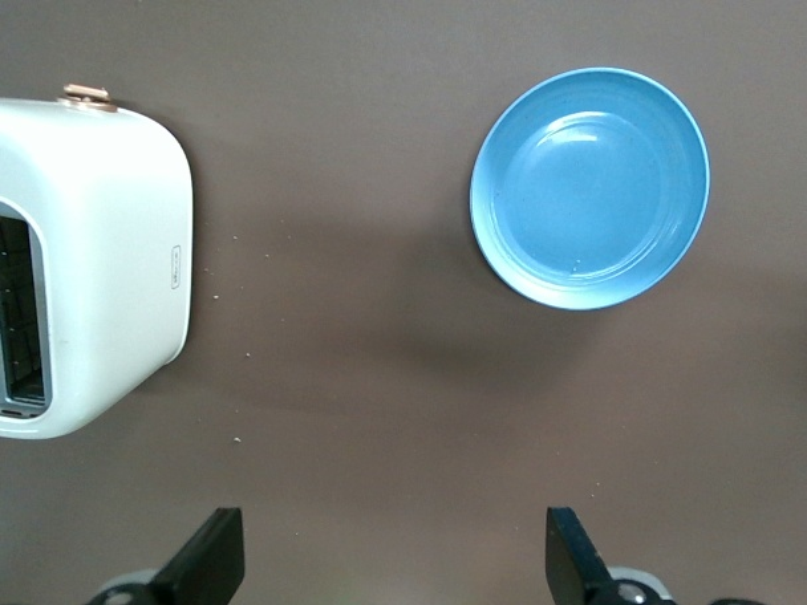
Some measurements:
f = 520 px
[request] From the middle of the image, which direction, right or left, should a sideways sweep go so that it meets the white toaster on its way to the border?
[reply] left
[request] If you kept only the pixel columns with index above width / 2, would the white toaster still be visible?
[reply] no
